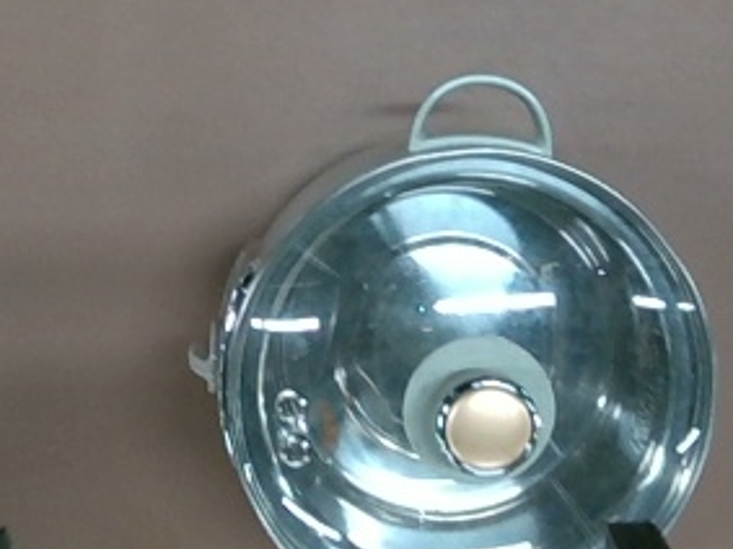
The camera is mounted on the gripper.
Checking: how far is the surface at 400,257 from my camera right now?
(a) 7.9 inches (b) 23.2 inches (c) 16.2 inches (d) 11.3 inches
(b)
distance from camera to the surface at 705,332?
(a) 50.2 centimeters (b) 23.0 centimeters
(a)
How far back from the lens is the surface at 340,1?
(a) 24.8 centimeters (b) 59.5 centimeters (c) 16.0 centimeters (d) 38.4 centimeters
(b)
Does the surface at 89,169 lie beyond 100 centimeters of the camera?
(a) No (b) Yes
(a)
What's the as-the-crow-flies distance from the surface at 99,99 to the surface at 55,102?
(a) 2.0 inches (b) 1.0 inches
(b)
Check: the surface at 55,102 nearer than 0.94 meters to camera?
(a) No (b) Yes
(b)
